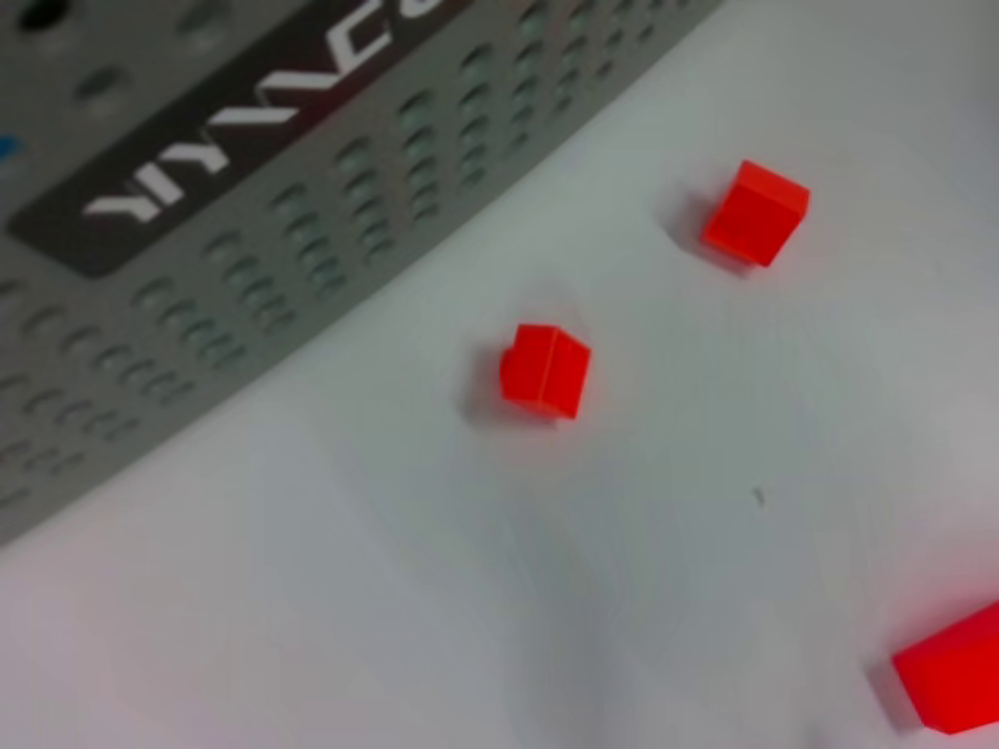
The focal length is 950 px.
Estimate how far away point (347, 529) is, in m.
0.194
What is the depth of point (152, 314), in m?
0.123
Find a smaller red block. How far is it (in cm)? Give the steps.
Location: (542, 373)
Opposite edges: (534, 412), (552, 326)
Apparent size = √((552 - 534)² + (412 - 326)²) = 88 px
Real size ≈ 1.7 cm
Distance from the camera = focal length × real size / apparent size = 950 × 1.7 / 88 = 18.4 cm
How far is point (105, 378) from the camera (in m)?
0.131
